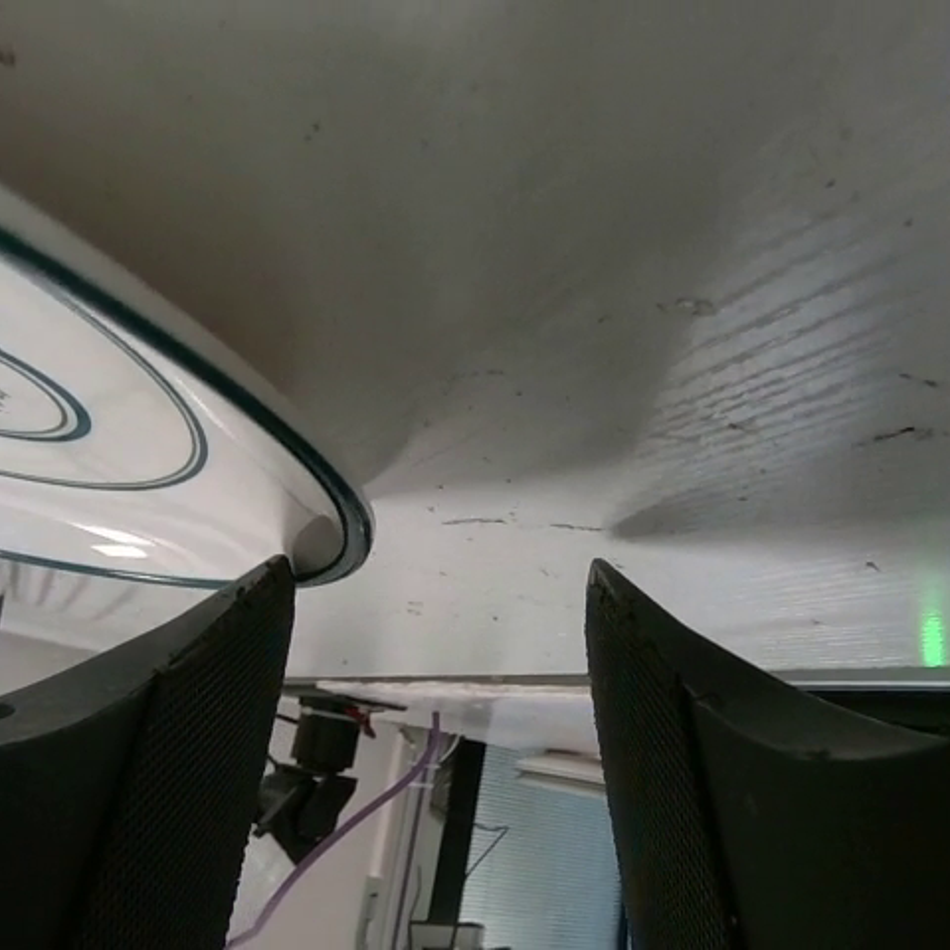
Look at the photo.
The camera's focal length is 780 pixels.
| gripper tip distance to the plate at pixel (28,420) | 3.0 inches. |
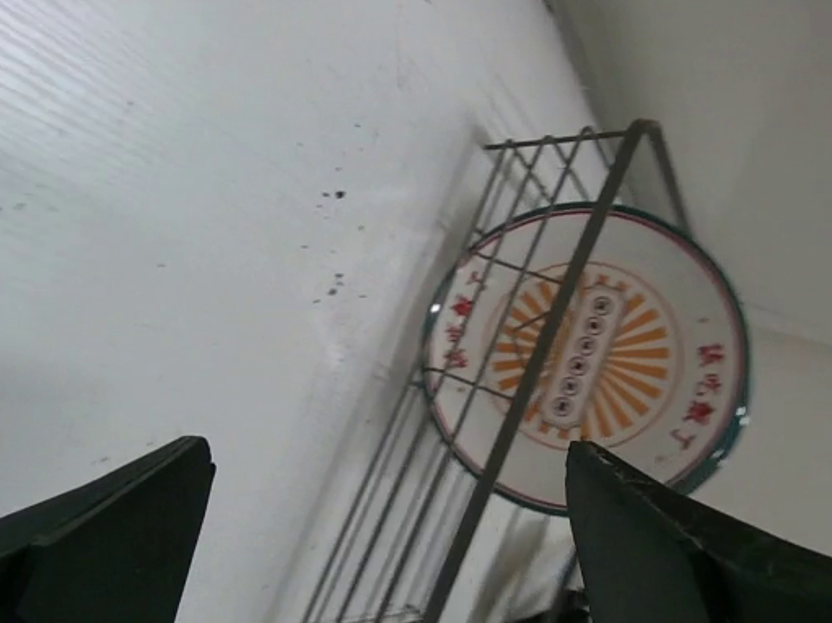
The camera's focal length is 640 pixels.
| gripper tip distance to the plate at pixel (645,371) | 11.7 inches. |
